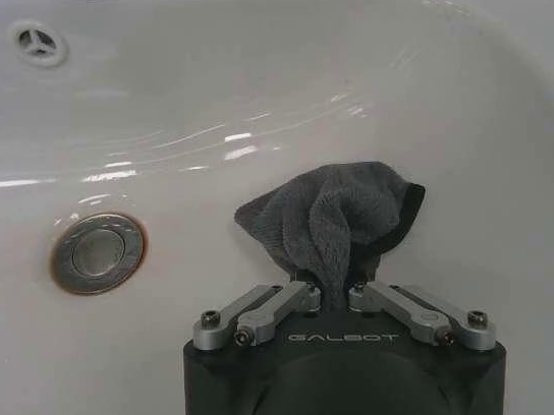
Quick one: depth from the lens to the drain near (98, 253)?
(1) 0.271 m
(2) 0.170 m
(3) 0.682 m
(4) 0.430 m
(1) 0.271 m
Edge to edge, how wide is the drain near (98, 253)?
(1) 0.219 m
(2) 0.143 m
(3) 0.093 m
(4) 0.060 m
(4) 0.060 m
